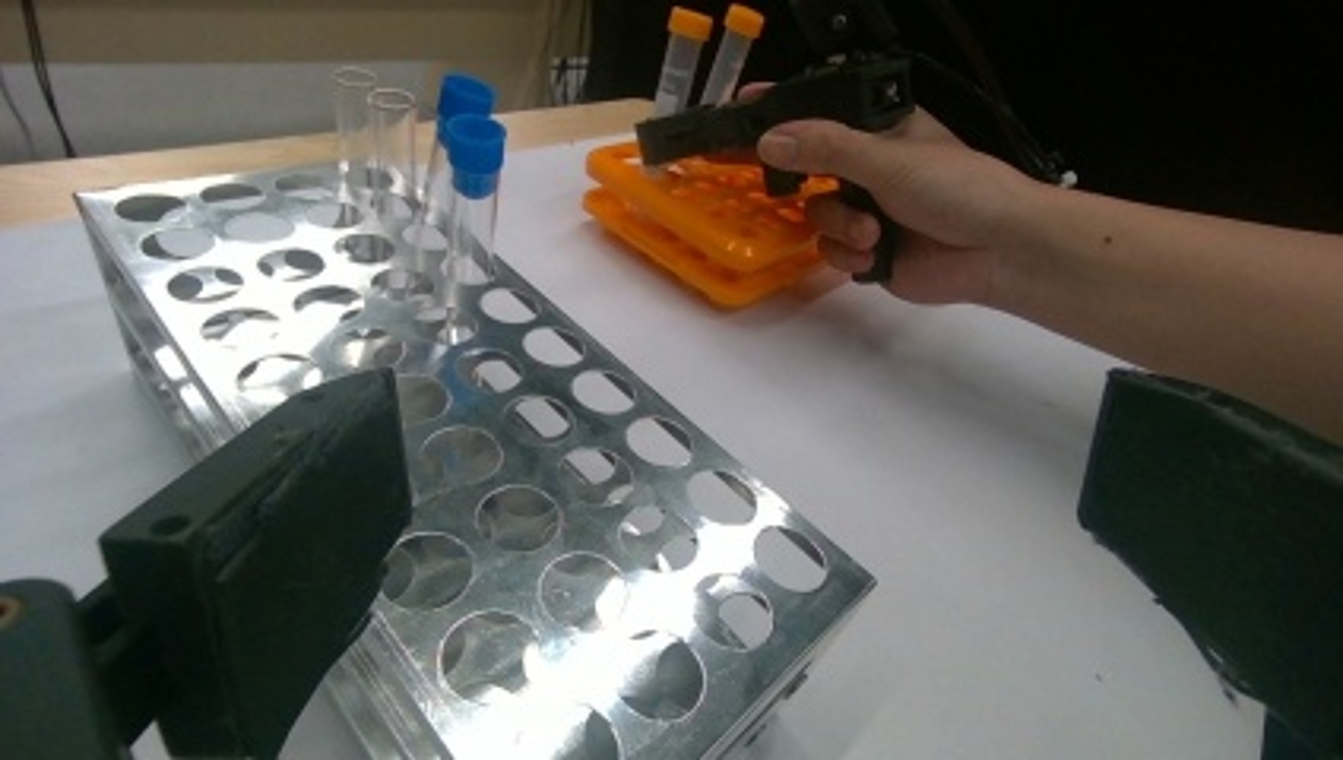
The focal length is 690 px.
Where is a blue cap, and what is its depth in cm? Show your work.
Pixel: (476, 134)
Opposite edges: (475, 115), (475, 197)
Size in the image = 197 - 115 = 82 px
True size ≈ 2.3 cm
Depth = focal length · true size / size in the image = 690 · 2.3 / 82 = 19.4 cm
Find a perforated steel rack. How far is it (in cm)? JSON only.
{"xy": [619, 600], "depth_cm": 14.8}
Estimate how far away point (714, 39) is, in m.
1.354
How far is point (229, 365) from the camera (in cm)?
17.3
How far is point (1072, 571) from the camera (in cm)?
29.6
